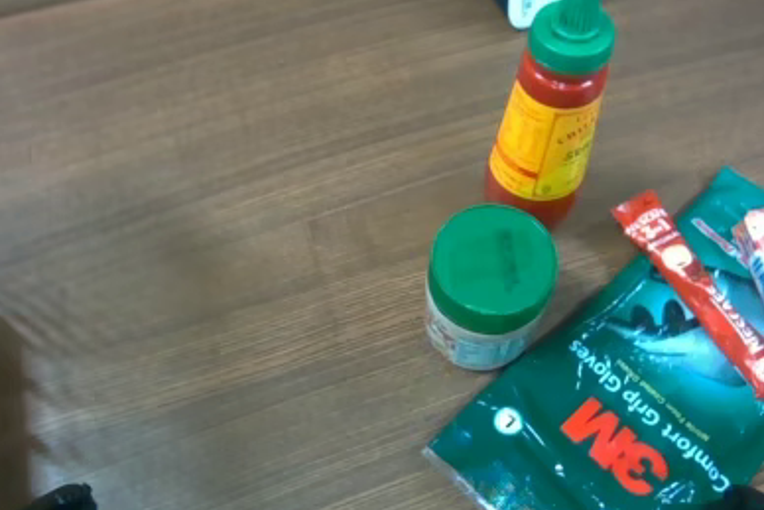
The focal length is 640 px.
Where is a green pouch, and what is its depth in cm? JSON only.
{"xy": [617, 428], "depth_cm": 35.5}
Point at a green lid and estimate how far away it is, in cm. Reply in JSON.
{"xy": [495, 258], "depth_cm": 32.6}
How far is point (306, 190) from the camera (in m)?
0.449
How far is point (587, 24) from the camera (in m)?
0.295
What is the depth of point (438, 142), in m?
0.466
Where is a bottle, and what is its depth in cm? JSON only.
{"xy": [538, 156], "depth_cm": 35.7}
